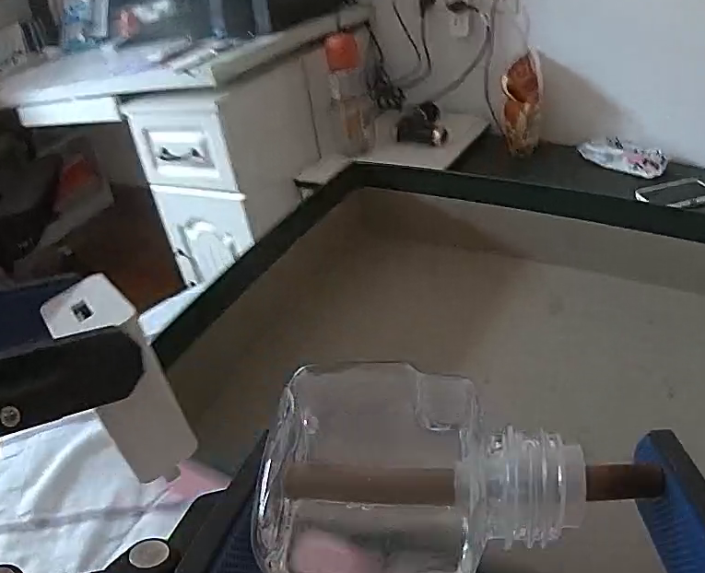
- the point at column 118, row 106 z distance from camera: 42.8in.
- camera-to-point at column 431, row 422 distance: 4.0in.
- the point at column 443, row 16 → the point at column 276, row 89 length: 16.6in.
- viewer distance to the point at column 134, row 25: 64.2in.
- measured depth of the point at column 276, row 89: 41.6in.
